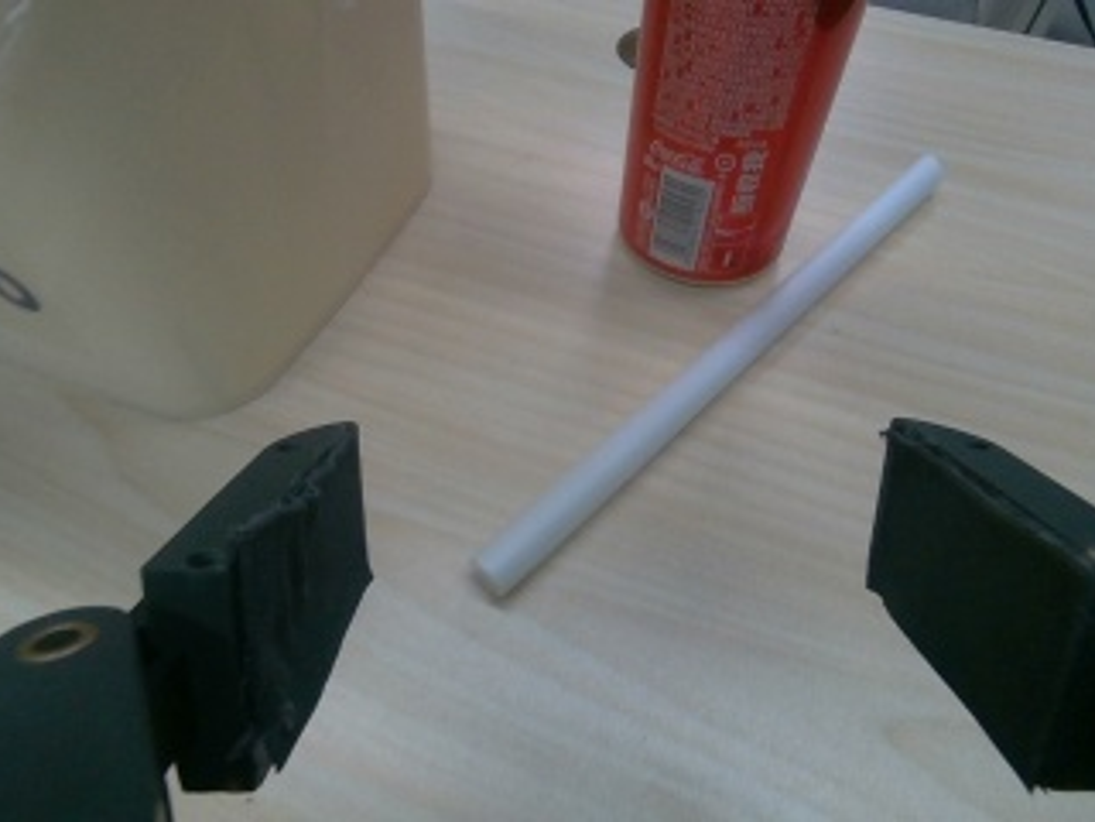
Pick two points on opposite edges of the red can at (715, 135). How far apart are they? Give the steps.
Actual span ≈ 5.1 cm
Edge pixels: (632, 127), (815, 146)
Apparent span = √((815 - 632)² + (146 - 127)²) = 184 px
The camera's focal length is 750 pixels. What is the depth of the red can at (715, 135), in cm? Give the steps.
Depth = focal length × actual span / apparent span = 750 × 5.1 / 184 = 20.8 cm
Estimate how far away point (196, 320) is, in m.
0.184
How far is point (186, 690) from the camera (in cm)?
6.7
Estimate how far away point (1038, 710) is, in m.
0.070
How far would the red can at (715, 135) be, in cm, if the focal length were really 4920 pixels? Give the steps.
Depth = focal length × actual span / apparent span = 4920 × 5.1 / 184 = 136.4 cm
